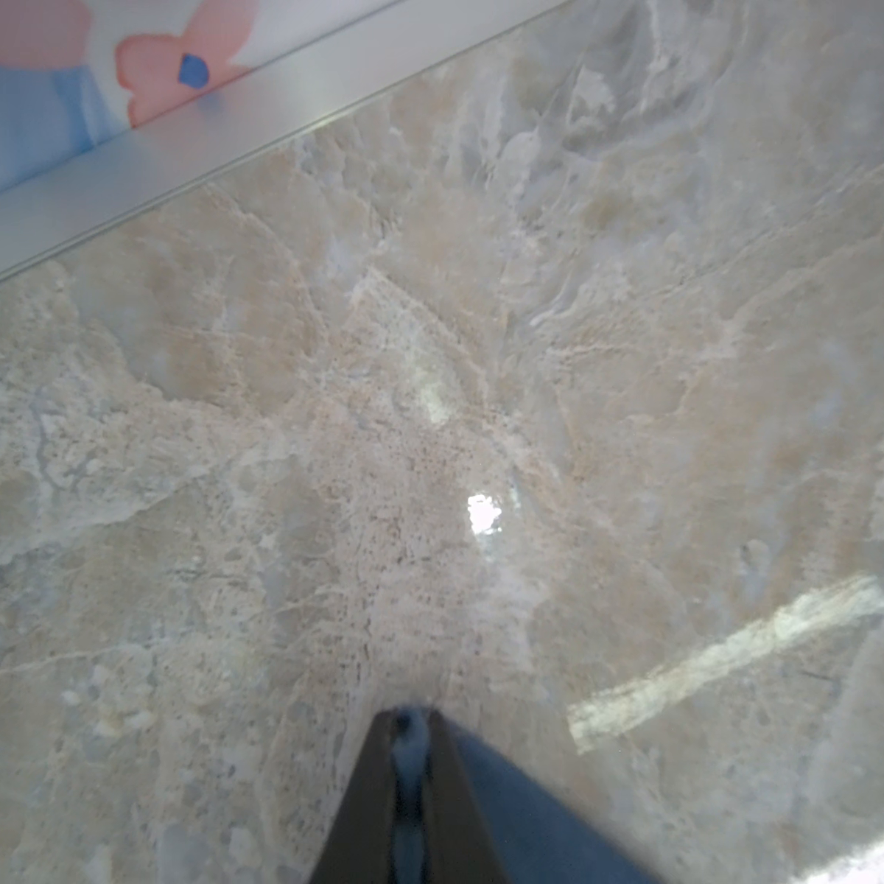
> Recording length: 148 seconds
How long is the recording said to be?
The recording is 148 seconds long.
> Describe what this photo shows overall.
A glossy, marble-patterned surface in beige and grey fills most of the view, with bright reflections on it. At the top left is a pale-edged item with a pink, red and blue floral print. A blurry dark shape with blue parts pokes in from the bottom edge.
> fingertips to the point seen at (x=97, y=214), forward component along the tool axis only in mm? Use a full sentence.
The along-axis distance from the fingertips to the point seen at (x=97, y=214) works out to 66 millimetres.
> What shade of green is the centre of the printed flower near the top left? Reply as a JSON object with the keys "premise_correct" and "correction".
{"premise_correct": false, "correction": "The centre of the flower is blue, not green."}
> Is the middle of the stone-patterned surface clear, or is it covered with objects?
The middle of the surface is clear, with only light reflections on it.
